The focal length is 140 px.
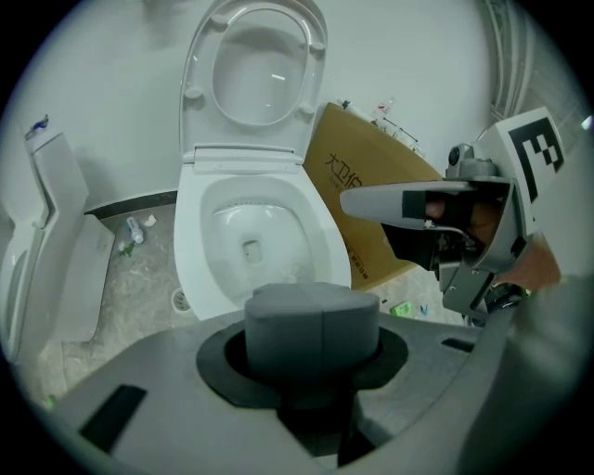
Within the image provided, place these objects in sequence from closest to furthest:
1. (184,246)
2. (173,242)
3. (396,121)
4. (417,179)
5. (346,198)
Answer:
(346,198), (184,246), (417,179), (173,242), (396,121)

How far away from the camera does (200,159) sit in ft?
0.984

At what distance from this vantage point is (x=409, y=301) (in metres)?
0.821

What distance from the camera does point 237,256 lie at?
0.471m

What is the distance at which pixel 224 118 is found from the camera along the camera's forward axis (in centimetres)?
26.6

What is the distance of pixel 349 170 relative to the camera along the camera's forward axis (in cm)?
55.0

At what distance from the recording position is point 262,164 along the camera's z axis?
15.12 inches

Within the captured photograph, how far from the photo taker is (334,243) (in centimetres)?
30.8

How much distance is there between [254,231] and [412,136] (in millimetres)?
1177

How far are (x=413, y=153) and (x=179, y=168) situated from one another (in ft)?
3.317

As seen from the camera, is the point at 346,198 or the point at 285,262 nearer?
the point at 346,198

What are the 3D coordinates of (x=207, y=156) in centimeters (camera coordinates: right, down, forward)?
(-24.2, -21.4, 30.6)

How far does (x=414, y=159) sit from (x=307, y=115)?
0.354 metres

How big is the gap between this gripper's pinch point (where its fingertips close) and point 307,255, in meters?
0.289

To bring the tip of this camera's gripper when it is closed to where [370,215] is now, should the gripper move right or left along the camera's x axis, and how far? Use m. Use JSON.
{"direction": "right", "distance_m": 0.053}

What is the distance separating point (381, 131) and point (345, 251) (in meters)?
0.464

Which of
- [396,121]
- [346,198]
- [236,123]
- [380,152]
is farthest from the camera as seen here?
[396,121]

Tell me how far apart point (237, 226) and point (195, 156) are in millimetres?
248

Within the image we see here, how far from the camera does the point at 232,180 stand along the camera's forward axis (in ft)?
1.152

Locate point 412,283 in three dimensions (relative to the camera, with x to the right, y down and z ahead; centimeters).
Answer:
(91.7, 37.8, 91.3)

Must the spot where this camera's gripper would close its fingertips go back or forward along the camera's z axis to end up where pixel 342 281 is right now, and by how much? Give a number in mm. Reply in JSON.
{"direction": "forward", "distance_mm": 149}

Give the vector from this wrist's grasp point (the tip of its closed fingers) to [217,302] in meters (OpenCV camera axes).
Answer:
(-0.125, 0.043, 0.066)

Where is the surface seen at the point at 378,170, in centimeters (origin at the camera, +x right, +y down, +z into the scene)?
(28.8, -24.0, 43.9)

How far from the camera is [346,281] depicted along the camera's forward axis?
0.856 feet

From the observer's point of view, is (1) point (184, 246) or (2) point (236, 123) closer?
(1) point (184, 246)

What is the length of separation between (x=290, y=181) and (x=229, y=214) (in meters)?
0.221
